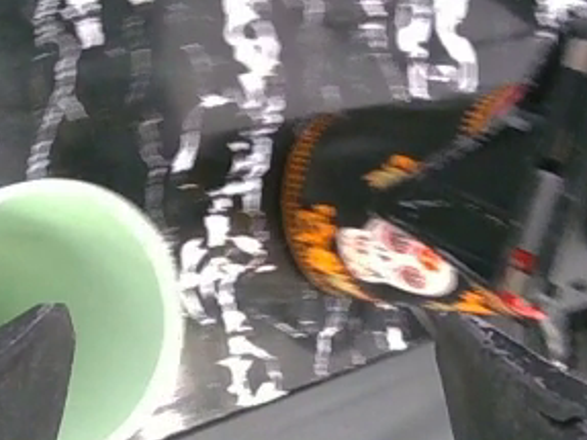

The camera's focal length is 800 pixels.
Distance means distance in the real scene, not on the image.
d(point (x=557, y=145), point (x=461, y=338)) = 151 millimetres
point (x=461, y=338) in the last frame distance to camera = 139 millimetres
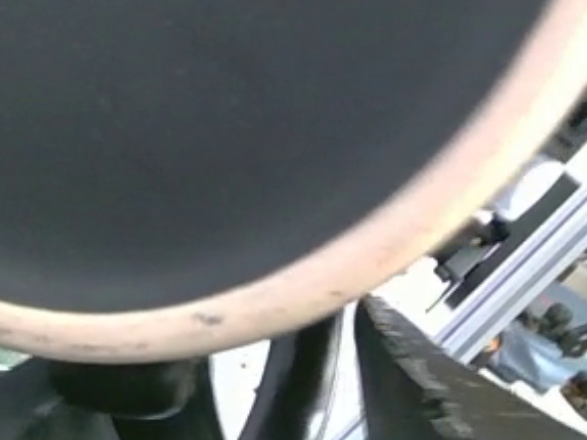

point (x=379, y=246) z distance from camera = 62 millimetres
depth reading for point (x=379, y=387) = 133 millimetres
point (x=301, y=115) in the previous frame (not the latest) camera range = 416 millimetres
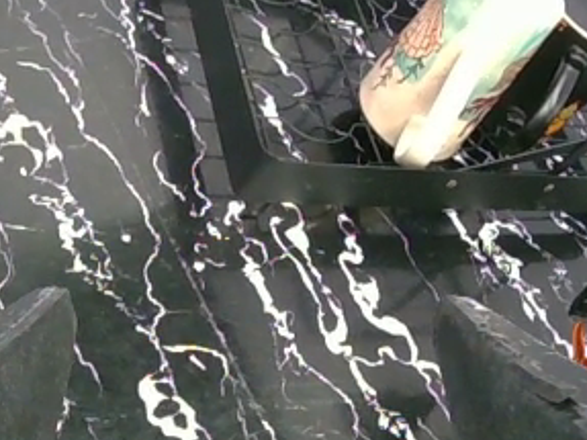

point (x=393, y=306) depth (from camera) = 558 millimetres
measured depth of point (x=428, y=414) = 523 millimetres
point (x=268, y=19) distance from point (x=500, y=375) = 577 millimetres
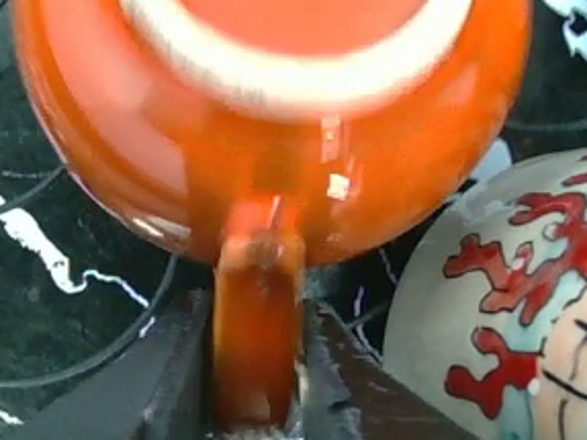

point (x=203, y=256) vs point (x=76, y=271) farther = point (x=76, y=271)
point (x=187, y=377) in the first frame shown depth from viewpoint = 366 millimetres
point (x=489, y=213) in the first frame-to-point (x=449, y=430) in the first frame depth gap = 195 millimetres
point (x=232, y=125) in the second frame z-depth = 63 millimetres
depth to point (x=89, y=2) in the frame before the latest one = 586 millimetres
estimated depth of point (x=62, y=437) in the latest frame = 81 millimetres
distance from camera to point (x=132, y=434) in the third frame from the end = 100 millimetres
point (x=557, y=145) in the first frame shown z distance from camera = 270 millimetres
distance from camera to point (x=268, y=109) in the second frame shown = 62 millimetres
